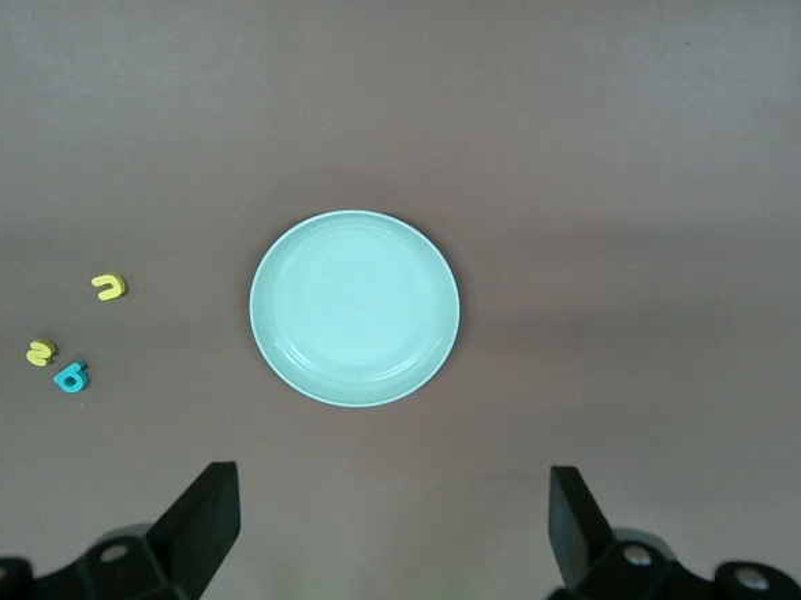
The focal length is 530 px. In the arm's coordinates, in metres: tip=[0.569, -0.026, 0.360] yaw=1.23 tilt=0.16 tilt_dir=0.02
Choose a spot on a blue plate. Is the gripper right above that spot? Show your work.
Blue plate: pixel (356, 310)
Spot straight below the gripper: (397, 251)
Error right in the image ≈ -0.043 m
Error up in the image ≈ -0.060 m
Image right, in the arm's axes = (cos(yaw), sin(yaw)) = (cos(1.23), sin(1.23)) = (0.334, 0.942)
Image up, in the arm's axes = (-sin(yaw), cos(yaw)) = (-0.942, 0.334)
Move = error right × image right + error up × image up = -0.043 × (0.334, 0.942) + (-0.060) × (-0.942, 0.334) = (0.042, -0.061) m
Goal = tip + move = (0.569, -0.026) + (0.042, -0.061) = (0.611, -0.087) m
Distance to move = √(0.042² + (-0.061)²) = 0.074 m
Lined up (within 0.02 m)? 0.074 ≥ 0.02, so no
